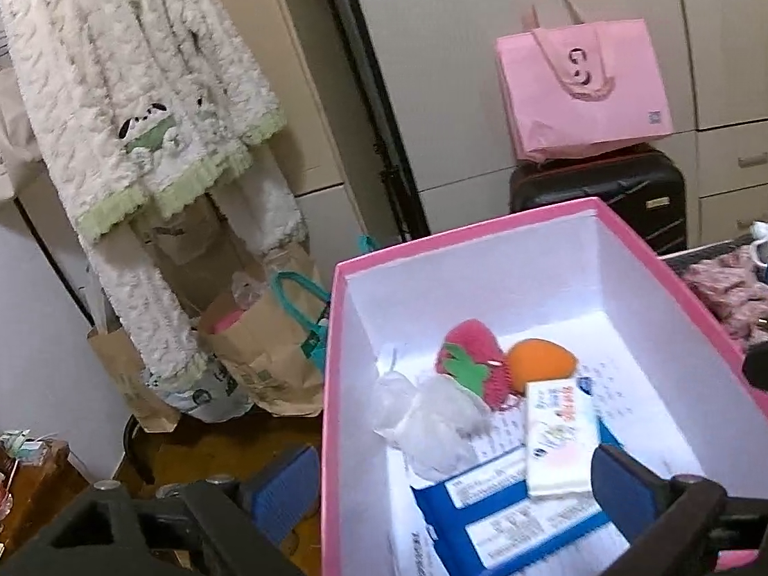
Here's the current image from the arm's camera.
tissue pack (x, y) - x=561, y=440
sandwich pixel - not in view
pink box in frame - yes
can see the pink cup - no
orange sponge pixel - x=540, y=360
